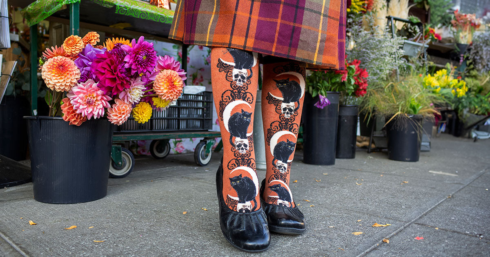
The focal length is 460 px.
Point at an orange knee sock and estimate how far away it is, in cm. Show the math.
Location: (236, 124)
Edges: (232, 49), (243, 212)
Size in pixels = sqrt((243 - 232)**2 + (212 - 49)**2) = 163 px
Actual size ~ 35.8 cm
Distance from the camera = focal length * actual size / size in pixels = 460 * 35.8 / 163 = 101.0 cm
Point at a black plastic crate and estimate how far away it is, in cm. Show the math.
Location: (177, 116)
Edges: (115, 131), (212, 108)
Size in pixels = sqrt((212 - 115)**2 + (131 - 108)**2) = 100 px
Actual size ~ 41.6 cm
Distance from the camera = focal length * actual size / size in pixels = 460 * 41.6 / 100 = 191.4 cm
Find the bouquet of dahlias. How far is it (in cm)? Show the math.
Location: (108, 80)
Edges: (42, 76), (183, 83)
Size in pixels = sqrt((183 - 42)**2 + (83 - 76)**2) = 141 px
Actual size ~ 36.6 cm
Distance from the camera = focal length * actual size / size in pixels = 460 * 36.6 / 141 = 119.4 cm
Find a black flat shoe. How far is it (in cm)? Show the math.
Location: (242, 224)
Edges: (216, 173), (261, 250)
Size in pixels = sqrt((261 - 216)**2 + (250 - 173)**2) = 89 px
Actual size ~ 18.9 cm
Distance from the camera = focal length * actual size / size in pixels = 460 * 18.9 / 89 = 97.7 cm
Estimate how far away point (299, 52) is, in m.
1.03
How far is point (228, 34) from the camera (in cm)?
98.1
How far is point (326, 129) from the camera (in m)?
2.05
